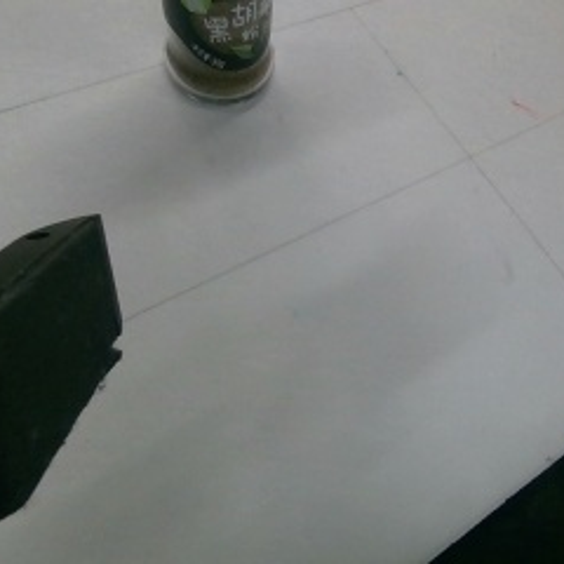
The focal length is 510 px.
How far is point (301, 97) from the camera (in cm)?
20.6
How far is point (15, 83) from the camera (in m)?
0.18
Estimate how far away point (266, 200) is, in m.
0.18
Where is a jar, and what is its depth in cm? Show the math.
Location: (219, 45)
Endpoints: (165, 50), (273, 50)
Size in the image = 273 - 165 = 108 px
Real size ≈ 3.9 cm
Depth = focal length · real size / size in the image = 510 · 3.9 / 108 = 18.4 cm
